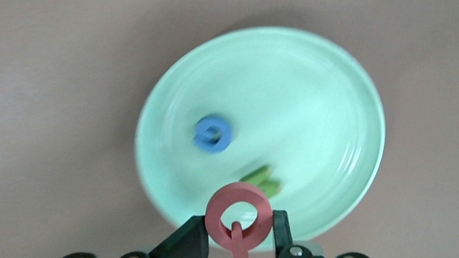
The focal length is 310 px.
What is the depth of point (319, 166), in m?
0.28
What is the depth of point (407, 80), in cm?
25.6
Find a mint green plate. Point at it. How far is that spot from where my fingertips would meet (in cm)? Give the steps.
Where the fingertips would meet: pixel (236, 226), depth ~ 16.4 cm
Mint green plate: pixel (300, 104), depth ~ 25.1 cm
Forward = object depth - fingertip depth = 25.1 - 16.4 = 8.7 cm
Right of the fingertips ~ 4.6 cm
Down from the fingertips ~ -6.8 cm
Straight-line distance = sqrt(forward**2 + right**2 + down**2) = sqrt(8.7**2 + 4.6**2 + (-6.8)**2) = 12.0 cm
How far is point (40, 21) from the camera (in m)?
0.21
